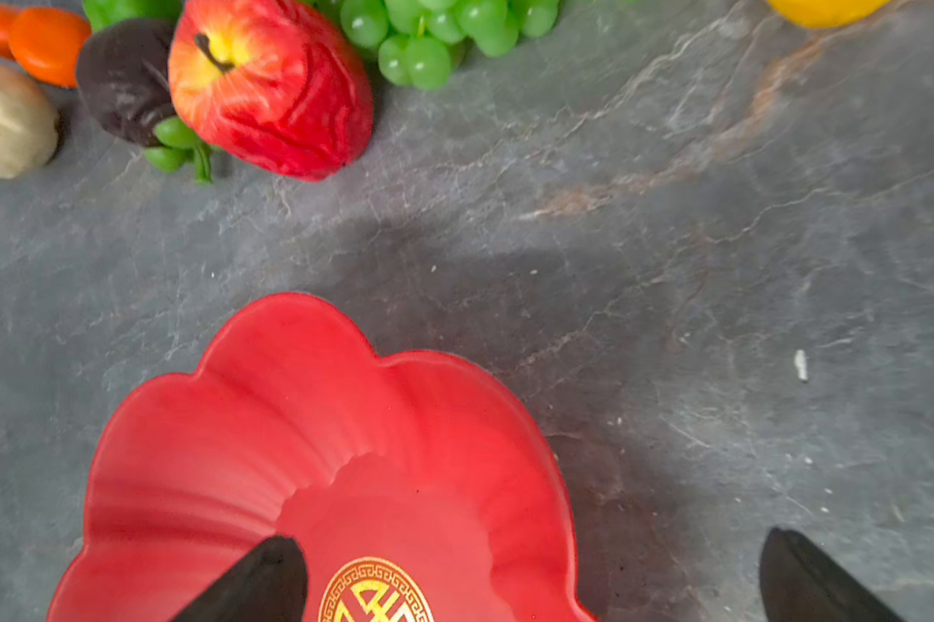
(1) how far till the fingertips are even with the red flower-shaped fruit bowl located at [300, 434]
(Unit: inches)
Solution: roughly 3.9 inches
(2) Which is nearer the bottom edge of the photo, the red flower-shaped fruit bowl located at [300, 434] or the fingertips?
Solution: the fingertips
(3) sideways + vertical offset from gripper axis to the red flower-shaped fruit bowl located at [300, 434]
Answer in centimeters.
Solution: 9.7 centimeters left, 6.5 centimeters down
